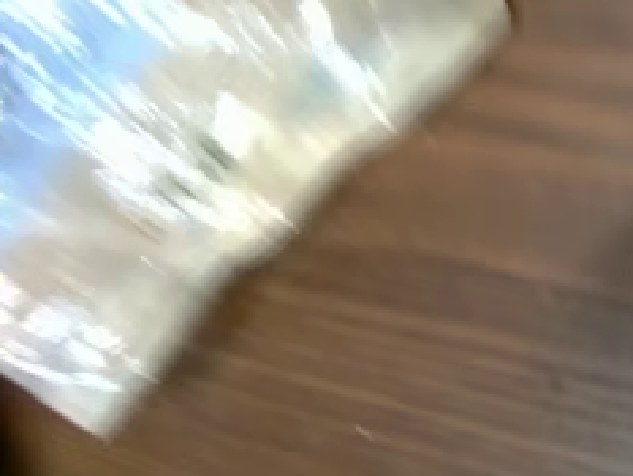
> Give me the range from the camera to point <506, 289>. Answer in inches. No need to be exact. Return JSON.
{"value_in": 7}
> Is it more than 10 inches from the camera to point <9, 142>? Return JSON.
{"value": false}
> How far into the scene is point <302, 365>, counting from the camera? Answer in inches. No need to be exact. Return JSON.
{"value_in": 8}
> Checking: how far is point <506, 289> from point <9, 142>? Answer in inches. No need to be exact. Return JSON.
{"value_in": 4}
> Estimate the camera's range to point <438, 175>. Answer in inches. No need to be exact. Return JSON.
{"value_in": 7}
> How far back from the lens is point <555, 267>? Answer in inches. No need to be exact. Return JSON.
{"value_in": 6}
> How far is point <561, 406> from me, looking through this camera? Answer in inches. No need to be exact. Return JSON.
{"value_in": 7}
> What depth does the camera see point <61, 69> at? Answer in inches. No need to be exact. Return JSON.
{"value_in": 6}
